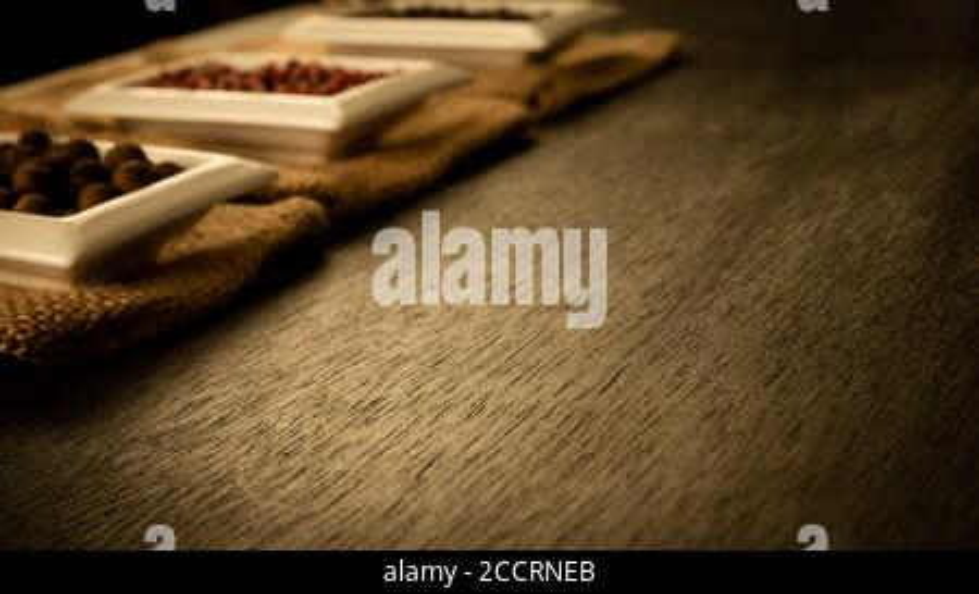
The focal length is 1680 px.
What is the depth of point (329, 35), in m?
0.557
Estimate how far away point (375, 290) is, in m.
0.374
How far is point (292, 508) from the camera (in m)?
0.300
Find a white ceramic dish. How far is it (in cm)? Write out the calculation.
Pixel: (270, 109)
Opposite edges: (70, 114), (466, 79)
Apparent size = sqrt((466 - 70)^2 + (114 - 79)^2) = 398 px
Real size ≈ 10.5 cm
Depth = focal length * real size / apparent size = 1680 * 10.5 / 398 = 44.3 cm
